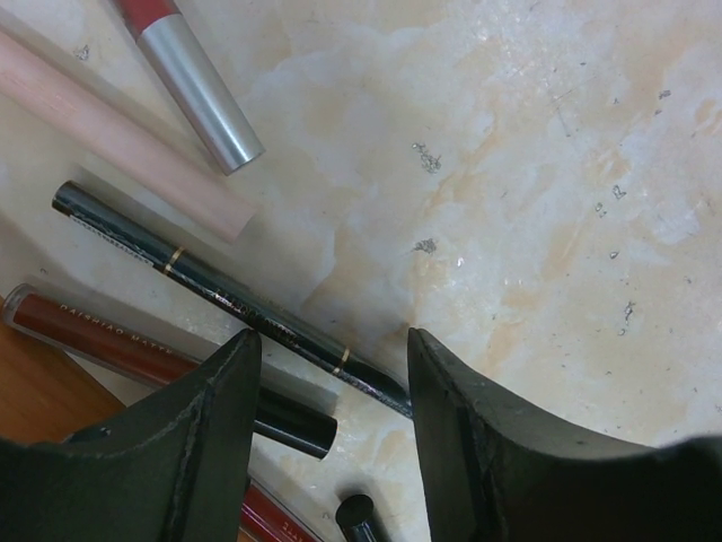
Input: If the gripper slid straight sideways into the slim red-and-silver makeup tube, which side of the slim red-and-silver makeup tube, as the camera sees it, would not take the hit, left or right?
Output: left
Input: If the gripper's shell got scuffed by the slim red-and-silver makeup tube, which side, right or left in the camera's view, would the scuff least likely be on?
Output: right
